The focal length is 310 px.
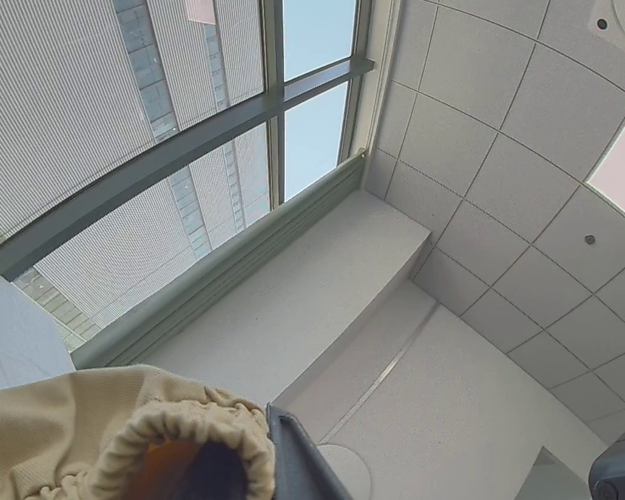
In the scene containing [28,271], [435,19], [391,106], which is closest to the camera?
[28,271]

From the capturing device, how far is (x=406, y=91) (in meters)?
2.109

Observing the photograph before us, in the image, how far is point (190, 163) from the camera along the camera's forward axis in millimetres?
1448

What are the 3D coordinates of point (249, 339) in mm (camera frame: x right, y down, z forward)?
(-403, 590, 1986)

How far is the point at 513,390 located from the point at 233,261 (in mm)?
3033

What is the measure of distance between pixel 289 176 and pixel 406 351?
1.926m

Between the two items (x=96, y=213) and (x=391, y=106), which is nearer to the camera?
(x=96, y=213)

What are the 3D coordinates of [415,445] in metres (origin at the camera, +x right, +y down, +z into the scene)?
(0.940, 1.658, 2.441)

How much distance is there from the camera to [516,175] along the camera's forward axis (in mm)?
1963

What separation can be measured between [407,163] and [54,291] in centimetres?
253.9

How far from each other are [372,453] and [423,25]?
3135mm

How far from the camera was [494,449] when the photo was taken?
2.490 m

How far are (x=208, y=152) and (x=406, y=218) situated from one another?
6.427 feet

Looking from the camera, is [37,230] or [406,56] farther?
[406,56]

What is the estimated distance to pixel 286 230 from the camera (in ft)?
7.573

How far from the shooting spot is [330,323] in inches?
84.93

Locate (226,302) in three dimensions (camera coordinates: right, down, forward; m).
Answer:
(-0.587, 0.368, 2.105)

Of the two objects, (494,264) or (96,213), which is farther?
(494,264)

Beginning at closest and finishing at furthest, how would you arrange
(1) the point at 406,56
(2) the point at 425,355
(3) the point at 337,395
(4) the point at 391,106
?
(1) the point at 406,56
(4) the point at 391,106
(3) the point at 337,395
(2) the point at 425,355

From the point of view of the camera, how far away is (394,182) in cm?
269.6

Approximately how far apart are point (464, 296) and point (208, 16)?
3.002 metres

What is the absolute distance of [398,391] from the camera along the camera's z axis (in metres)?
2.683

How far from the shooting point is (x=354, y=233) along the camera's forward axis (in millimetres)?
2640
